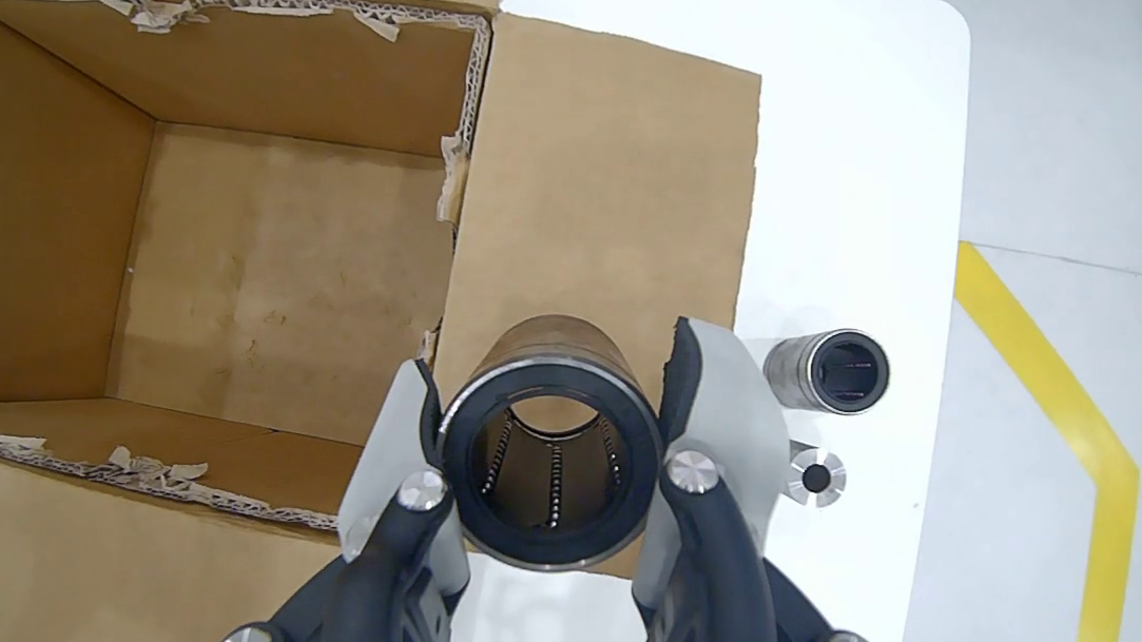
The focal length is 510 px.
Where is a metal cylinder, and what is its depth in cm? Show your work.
Location: (836, 370)
Edge pixels: (826, 332), (826, 410)
Apparent span = 410 - 332 = 78 px
Actual span ~ 4.6 cm
Depth = focal length * actual span / apparent span = 510 * 4.6 / 78 = 30.1 cm
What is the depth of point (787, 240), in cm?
36.6
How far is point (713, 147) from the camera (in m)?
0.213
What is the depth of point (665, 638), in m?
0.082
